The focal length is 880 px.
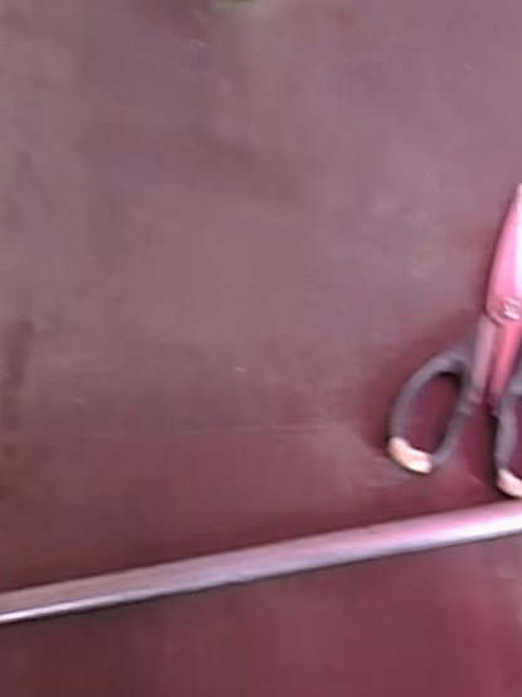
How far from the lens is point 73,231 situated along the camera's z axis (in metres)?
0.638

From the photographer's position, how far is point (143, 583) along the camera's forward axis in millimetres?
531

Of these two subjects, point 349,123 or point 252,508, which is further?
point 349,123

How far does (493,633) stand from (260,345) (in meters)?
0.238

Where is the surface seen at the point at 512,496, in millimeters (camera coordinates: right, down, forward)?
(157, 92, 538)

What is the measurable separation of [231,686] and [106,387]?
0.690 ft

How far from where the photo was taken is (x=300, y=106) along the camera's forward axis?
659 millimetres

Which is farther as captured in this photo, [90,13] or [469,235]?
[90,13]

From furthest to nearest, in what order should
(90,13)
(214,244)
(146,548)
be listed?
(90,13)
(214,244)
(146,548)

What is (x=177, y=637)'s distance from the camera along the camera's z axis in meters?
0.524

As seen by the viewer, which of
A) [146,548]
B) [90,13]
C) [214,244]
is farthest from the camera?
[90,13]

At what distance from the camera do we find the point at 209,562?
534 millimetres

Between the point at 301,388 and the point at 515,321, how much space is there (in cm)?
14.8

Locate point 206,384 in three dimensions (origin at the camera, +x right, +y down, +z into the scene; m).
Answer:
(-0.036, 0.024, 0.589)

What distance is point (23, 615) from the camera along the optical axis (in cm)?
52.4

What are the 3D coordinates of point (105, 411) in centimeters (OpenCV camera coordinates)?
(-10.3, 4.2, 58.6)

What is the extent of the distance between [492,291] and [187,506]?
0.813 feet

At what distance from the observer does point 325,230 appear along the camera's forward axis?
0.621 meters

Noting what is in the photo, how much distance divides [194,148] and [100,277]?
0.388ft

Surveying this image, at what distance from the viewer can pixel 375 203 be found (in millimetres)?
627

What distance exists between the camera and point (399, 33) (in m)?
0.670

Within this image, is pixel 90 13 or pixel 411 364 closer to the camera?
pixel 411 364

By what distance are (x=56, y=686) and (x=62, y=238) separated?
0.303m
